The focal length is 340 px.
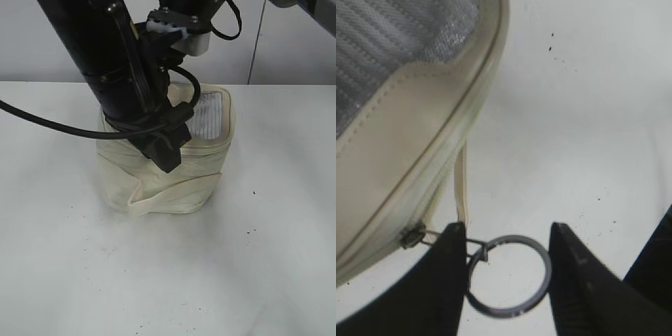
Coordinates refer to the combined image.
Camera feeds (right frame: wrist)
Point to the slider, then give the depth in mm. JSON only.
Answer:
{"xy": [412, 239], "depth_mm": 257}

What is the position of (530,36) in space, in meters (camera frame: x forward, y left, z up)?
(0.283, -0.022, 0.109)

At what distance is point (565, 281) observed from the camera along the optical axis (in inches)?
3.65

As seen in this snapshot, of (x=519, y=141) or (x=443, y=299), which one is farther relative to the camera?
(x=519, y=141)

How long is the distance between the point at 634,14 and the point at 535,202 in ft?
0.601

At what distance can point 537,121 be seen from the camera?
0.293 meters

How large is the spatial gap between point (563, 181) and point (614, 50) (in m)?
0.122

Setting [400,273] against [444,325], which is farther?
[400,273]

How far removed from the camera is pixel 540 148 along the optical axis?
29.6 centimetres

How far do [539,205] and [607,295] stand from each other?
22.6cm

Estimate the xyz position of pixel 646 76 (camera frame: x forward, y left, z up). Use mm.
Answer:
(307, -126, 82)

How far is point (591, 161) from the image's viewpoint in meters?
0.306

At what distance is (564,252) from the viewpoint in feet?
0.315

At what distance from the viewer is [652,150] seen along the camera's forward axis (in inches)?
12.45

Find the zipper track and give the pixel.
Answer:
[465, 115]

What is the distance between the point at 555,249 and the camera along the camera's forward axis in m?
0.104

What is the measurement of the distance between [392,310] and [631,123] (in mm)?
283

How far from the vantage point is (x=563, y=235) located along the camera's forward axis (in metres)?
0.106

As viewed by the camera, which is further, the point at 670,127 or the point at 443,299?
the point at 670,127
